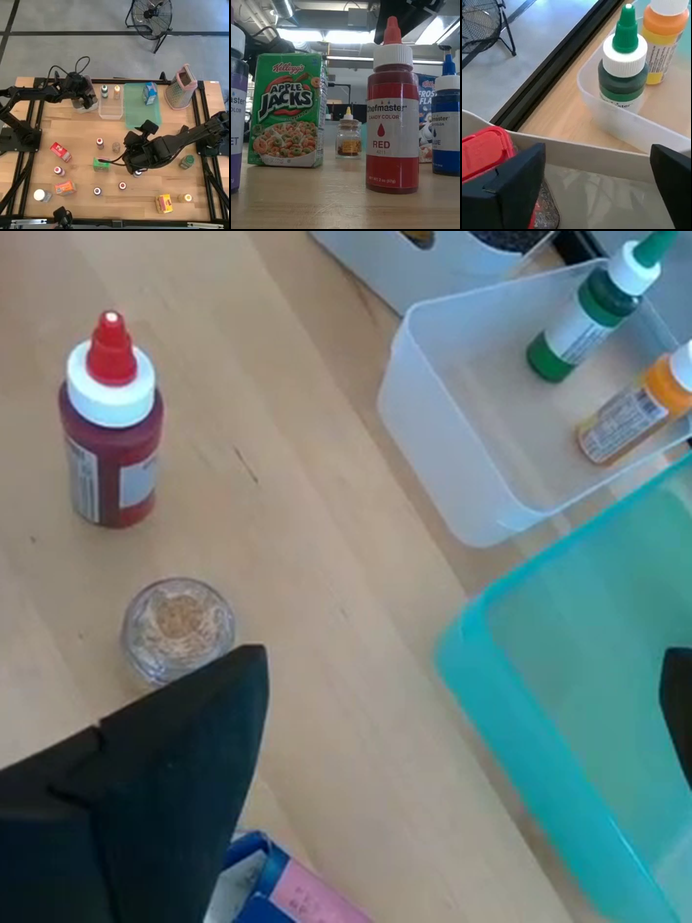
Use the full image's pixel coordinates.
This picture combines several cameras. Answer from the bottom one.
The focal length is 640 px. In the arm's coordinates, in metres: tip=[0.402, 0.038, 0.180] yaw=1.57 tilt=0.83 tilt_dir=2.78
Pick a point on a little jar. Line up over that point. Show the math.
Little jar: at (181, 629)
Spot straight below the gripper: (274, 772)
Error right in the image ≈ -0.048 m
Error up in the image ≈ 0.042 m
Image right, in the arm's axes = (cos(yaw), sin(yaw)) = (cos(1.57), sin(1.57)) = (0.001, 1.000)
Image up, in the arm's axes = (-sin(yaw), cos(yaw)) = (-1.000, 0.001)
Move = error right · image right + error up · image up = -0.048 · (0.001, 1.000) + 0.042 · (-1.000, 0.001) = (-0.042, -0.048) m
Target = tip + move = (0.402, 0.038) + (-0.042, -0.048) = (0.360, -0.010) m
Length of the move = √((-0.042)² + (-0.048)²) = 0.064 m
Lined up before the move (within 0.02 m)? 0.064 ≥ 0.02, so no
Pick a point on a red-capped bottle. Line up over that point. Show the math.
Red-capped bottle: at (110, 425)
Spot straight below the gripper: (274, 772)
Error right in the image ≈ -0.080 m
Error up in the image ≈ 0.103 m
Image right, in the arm's axes = (cos(yaw), sin(yaw)) = (cos(1.57), sin(1.57)) = (0.001, 1.000)
Image up, in the arm's axes = (-sin(yaw), cos(yaw)) = (-1.000, 0.001)
Move = error right · image right + error up · image up = -0.080 · (0.001, 1.000) + 0.103 · (-1.000, 0.001) = (-0.103, -0.080) m
Target = tip + move = (0.402, 0.038) + (-0.103, -0.080) = (0.299, -0.042) m
Length of the move = √((-0.103)² + (-0.080)²) = 0.130 m
Lined up before the move (within 0.02 m)? 0.130 ≥ 0.02, so no
